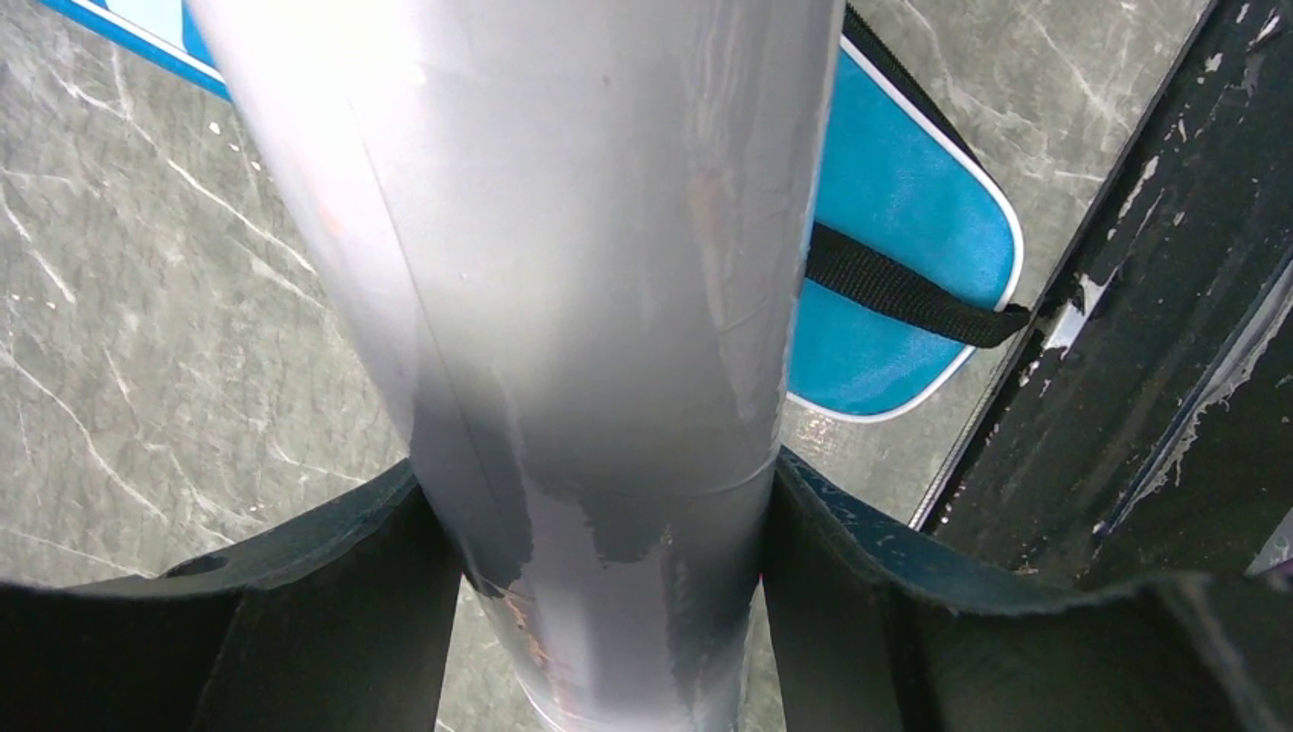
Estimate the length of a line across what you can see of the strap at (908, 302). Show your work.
Real size ~ 1.7 cm
Opposite edges: (901, 321), (920, 275)
Size in the image = sqrt((920 - 901)**2 + (321 - 275)**2) = 50 px
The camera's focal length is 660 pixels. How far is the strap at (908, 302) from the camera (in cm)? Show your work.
Distance = focal length * real size / size in the image = 660 * 1.7 / 50 = 22.4 cm
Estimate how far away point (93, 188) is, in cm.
26.7
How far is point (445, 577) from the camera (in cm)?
12.1
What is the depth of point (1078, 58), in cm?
23.0
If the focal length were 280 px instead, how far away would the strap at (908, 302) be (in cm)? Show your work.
Distance = focal length * real size / size in the image = 280 * 1.7 / 50 = 9.5 cm
